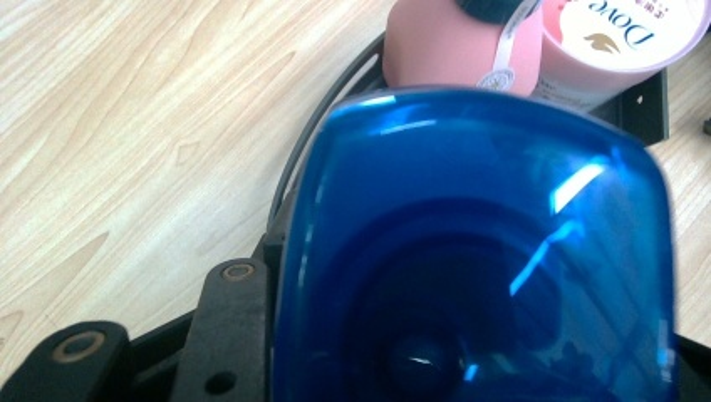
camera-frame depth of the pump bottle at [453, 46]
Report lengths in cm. 15.1 cm
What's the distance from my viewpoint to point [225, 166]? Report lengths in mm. 247 mm
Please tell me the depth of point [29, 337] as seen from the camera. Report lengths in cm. 23.2 cm
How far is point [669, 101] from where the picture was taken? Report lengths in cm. 25.0 cm
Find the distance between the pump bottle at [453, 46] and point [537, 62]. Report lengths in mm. 48 mm
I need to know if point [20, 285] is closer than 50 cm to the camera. Yes
